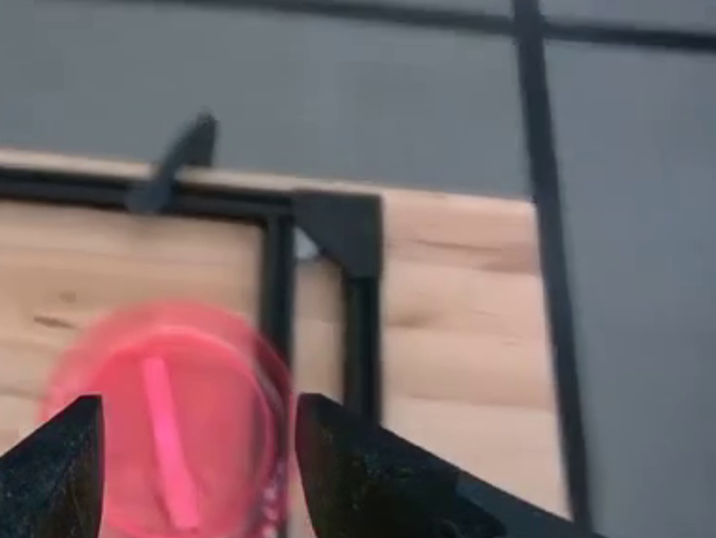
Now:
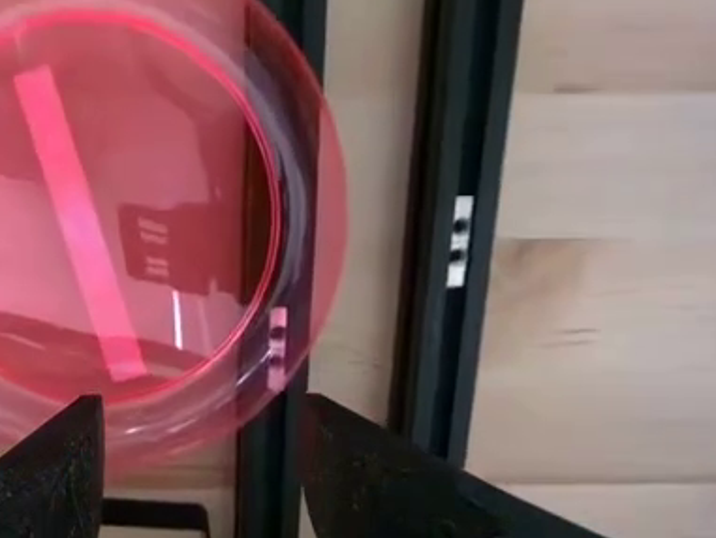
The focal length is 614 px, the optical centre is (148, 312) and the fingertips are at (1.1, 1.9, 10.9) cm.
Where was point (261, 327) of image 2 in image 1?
[259, 499]
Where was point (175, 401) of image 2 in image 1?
out of view
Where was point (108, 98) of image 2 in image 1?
[189, 376]
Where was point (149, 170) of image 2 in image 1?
[206, 412]
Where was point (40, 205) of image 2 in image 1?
[145, 424]
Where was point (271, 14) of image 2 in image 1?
[270, 345]
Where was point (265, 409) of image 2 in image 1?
out of view
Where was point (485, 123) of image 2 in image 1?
[374, 404]
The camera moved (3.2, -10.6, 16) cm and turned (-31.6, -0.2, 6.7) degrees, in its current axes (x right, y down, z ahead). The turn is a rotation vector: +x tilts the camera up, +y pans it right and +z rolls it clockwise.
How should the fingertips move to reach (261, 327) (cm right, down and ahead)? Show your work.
Match in image 1: (259, 499)
Lens distortion: small
Corrected for the turn = (259, 499) rotated by (31.6, 0.2, -6.7) degrees = (261, 138)
Shift in y = 138 - 327 = -189 px
Pixels from centre = 138 - 312 = -174 px
Depth = (focal length * move down - pixels from centre * move ahead) / shift = (614 * (-10.6) - (-174) * 16) / (-189) = (-6508.4 - (-2784)) / (-189) = -3724.4 / (-189) = 19.7 cm
Right of the camera = (x - centre x) * depth / focal length = (261 - 148) * 19.7 / 614 = 3.6 cm
Down from the camera = (y - centre y) * depth / focal length = (327 - 312) * 19.7 / 614 = 0.5 cm
Offset = (right, down, depth) - fingertips = (3.6, 0.5, 19.7) - (1.1, 1.9, 10.9) = (2.5, -1.4, 8.8) cm
Between the fingers? no
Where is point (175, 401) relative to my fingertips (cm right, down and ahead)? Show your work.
Match in image 1: out of view, so can't triangulate
Estimated depth ≈ 21.9 cm
Right of the camera = (x - centre x) * depth / focal length = (175 - 148) * 21.9 / 614 = 1.0 cm
Down from the camera = (y - centre y) * depth / focal length = (401 - 312) * 21.9 / 614 = 3.2 cm
Offset = (right, down, depth) - fingertips = (1.0, 3.2, 21.9) - (1.1, 1.9, 10.9) = (-0.1, 1.3, 11.0) cm
Between the fingers? no
